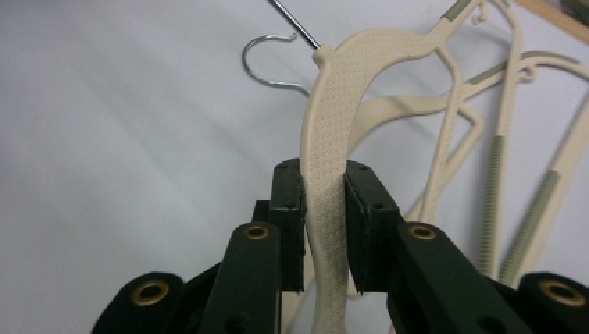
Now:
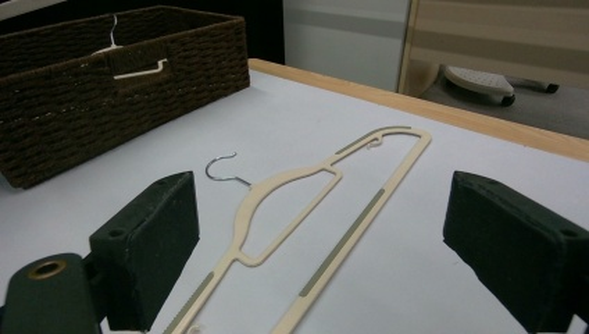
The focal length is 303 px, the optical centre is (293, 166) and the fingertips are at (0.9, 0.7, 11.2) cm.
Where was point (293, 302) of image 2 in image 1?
out of view
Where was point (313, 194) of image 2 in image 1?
[441, 150]
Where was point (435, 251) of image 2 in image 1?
out of view
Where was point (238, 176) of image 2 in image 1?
[301, 85]
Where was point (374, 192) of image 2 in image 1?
[538, 174]
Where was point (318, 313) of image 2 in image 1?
out of view
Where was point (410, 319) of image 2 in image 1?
out of view
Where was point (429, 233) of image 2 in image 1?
out of view
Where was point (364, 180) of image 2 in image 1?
[518, 143]
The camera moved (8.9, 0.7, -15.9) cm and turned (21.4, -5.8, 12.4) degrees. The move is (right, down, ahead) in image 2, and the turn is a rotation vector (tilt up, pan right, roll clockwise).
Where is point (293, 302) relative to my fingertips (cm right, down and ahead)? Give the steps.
Match in image 1: out of view, so can't triangulate
Depth by eye ≈ 23.1 cm
Right of the camera = (x − centre x) × depth / focal length = (293 − 293) × 23.1 / 303 = 0.0 cm
Down from the camera = (y − centre y) × depth / focal length = (302 − 166) × 23.1 / 303 = 10.4 cm
From the fingertips = (right, down, depth) − fingertips = (0.0, 10.4, 23.1) − (0.9, 0.7, 11.2) = (-0.9, 9.7, 11.9) cm
Is that point where the fingertips would close? no
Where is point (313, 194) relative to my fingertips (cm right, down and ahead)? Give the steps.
Match in image 1: (441, 150)
Lens distortion: small
Without the rotation = (441, 150) rotated by (-21.4, 5.8, -12.4) degrees = (492, 229)
Parallax in x = 492 − 313 = 179 px
Pixels from centre = 492 − 293 = 199 px
Depth = (focal length × move right − pixels from centre × move ahead) / parallax = (303 × 8.9 − 199 × (-15.9)) / 179 = (2696.7 − (-3164.1)) / 179 = 5860.8 / 179 = 32.7 cm
Right of the camera = (x − centre x) × depth / focal length = (313 − 293) × 32.7 / 303 = 2.2 cm
Down from the camera = (y − centre y) × depth / focal length = (194 − 166) × 32.7 / 303 = 3.0 cm
From the fingertips = (right, down, depth) − fingertips = (2.2, 3.0, 32.7) − (0.9, 0.7, 11.2) = (1.3, 2.3, 21.5) cm
Is that point where the fingertips would close? no
